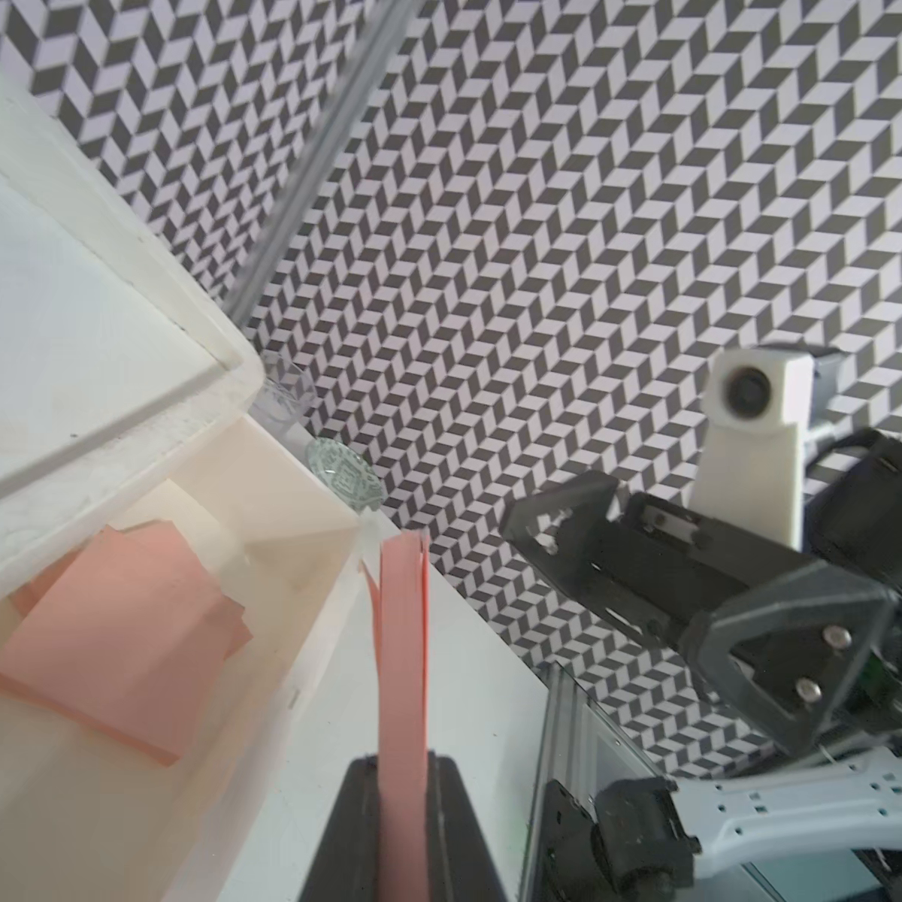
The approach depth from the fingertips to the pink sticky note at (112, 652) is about 9.7 cm.
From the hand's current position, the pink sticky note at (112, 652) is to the left.
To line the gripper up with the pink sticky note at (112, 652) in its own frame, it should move 11.5 cm left and 6.6 cm down.
